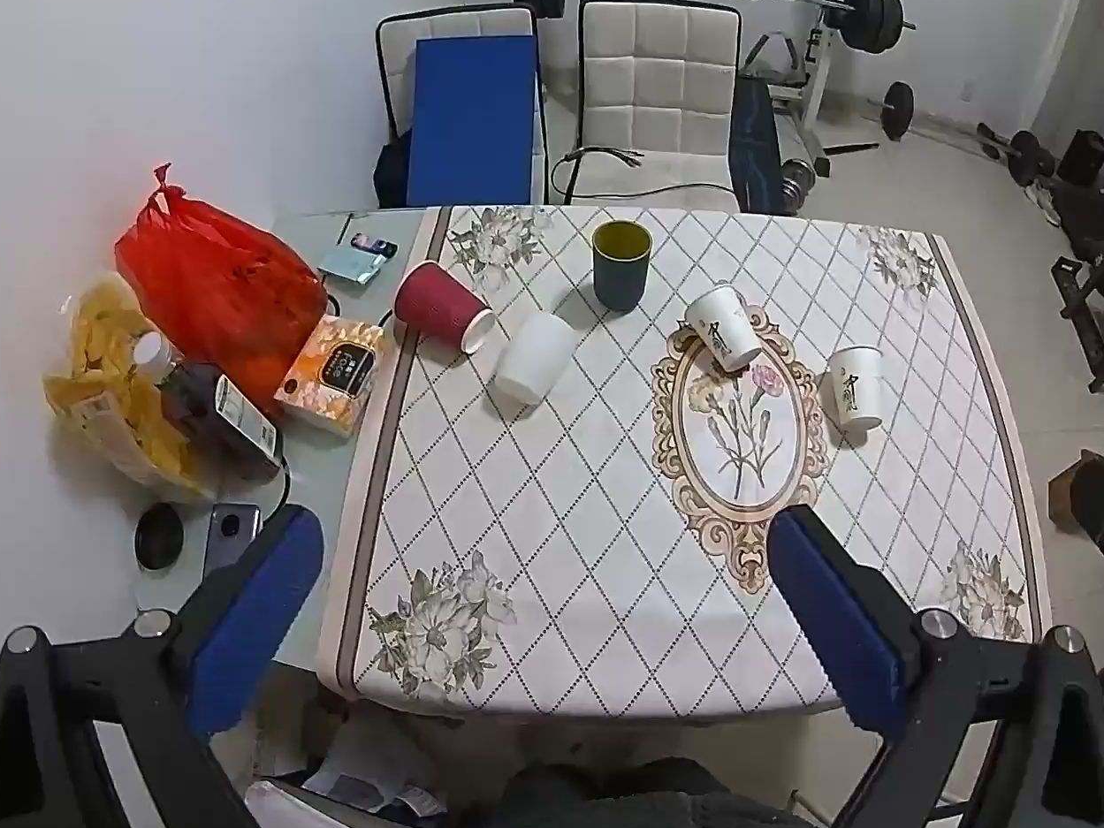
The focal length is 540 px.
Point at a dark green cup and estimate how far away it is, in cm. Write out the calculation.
Pixel: (619, 244)
Edges: (621, 221), (621, 312)
Span in pixels = 312 − 221 = 91 px
Physical span ≈ 12.1 cm
Distance from the camera = focal length × physical span / span in pixels = 540 × 12.1 / 91 = 71.8 cm
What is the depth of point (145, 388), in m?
0.451
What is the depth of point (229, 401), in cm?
51.3
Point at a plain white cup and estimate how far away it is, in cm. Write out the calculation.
Pixel: (536, 356)
Edges: (510, 396), (561, 319)
Span in pixels = √((561 − 510)² + (396 − 319)²) = 92 px
Physical span ≈ 10.8 cm
Distance from the camera = focal length × physical span / span in pixels = 540 × 10.8 / 92 = 63.4 cm
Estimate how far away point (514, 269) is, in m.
0.778
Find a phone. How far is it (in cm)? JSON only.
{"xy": [236, 523], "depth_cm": 56.1}
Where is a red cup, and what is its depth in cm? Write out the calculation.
Pixel: (437, 304)
Edges: (403, 281), (485, 338)
Span in pixels = √((485 − 403)² + (338 − 281)²) = 100 px
Physical span ≈ 12.7 cm
Distance from the camera = focal length × physical span / span in pixels = 540 × 12.7 / 100 = 68.6 cm
